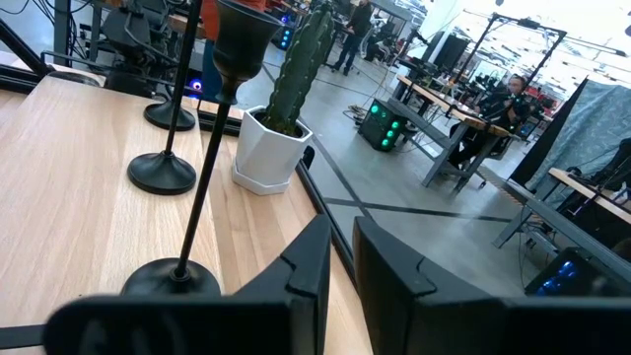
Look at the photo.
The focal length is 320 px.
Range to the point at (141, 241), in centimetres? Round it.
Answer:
Along the camera's viewing axis, the point at (141, 241) is 27 cm out.
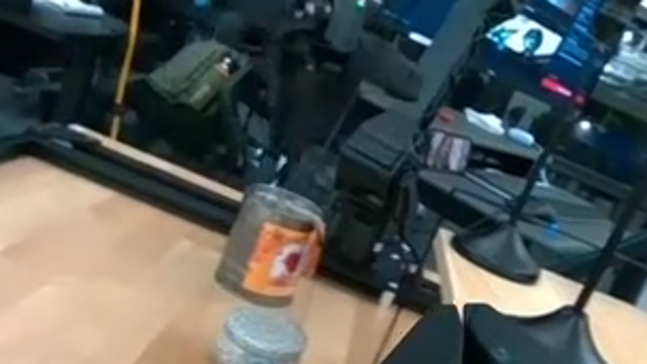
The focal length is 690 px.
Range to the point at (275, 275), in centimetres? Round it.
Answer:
Along the camera's viewing axis, the point at (275, 275) is 63 cm out.
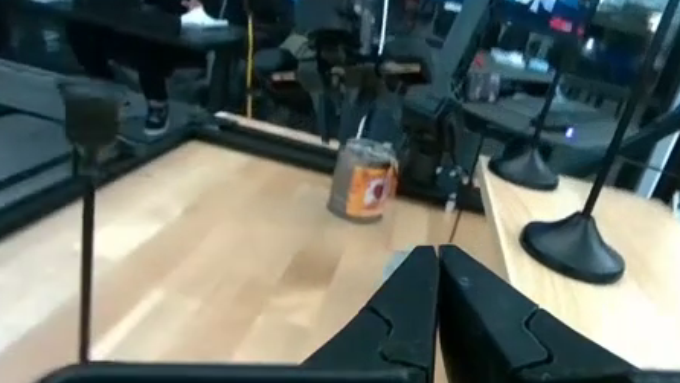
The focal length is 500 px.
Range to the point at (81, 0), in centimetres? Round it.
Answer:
Along the camera's viewing axis, the point at (81, 0) is 232 cm out.
